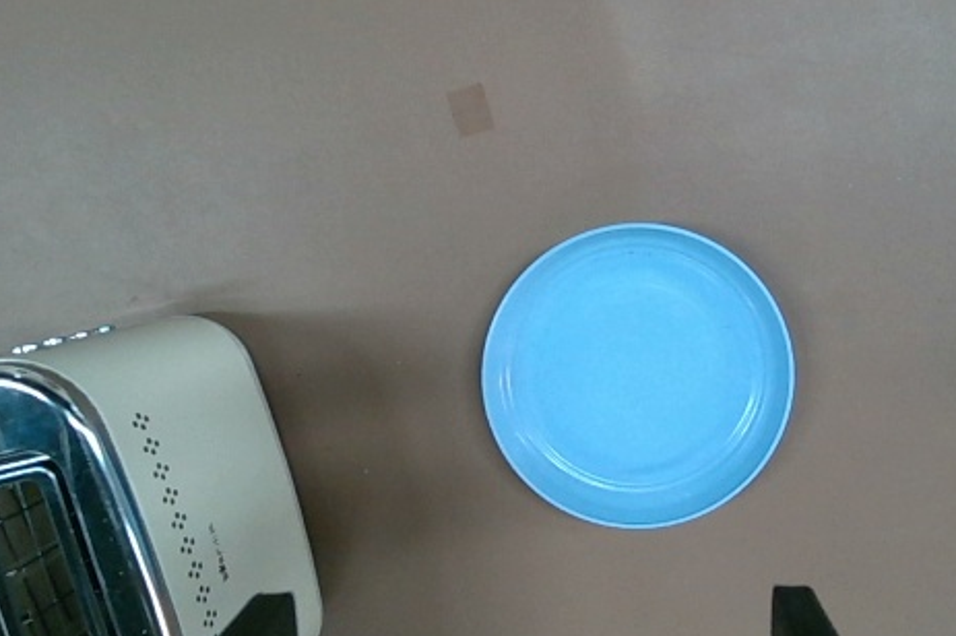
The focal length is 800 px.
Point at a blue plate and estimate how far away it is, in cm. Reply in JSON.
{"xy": [636, 352], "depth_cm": 52.3}
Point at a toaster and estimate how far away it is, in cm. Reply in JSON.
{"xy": [110, 492], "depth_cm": 35.8}
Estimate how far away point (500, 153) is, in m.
0.515
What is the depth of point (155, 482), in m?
0.383
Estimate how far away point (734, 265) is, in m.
0.504
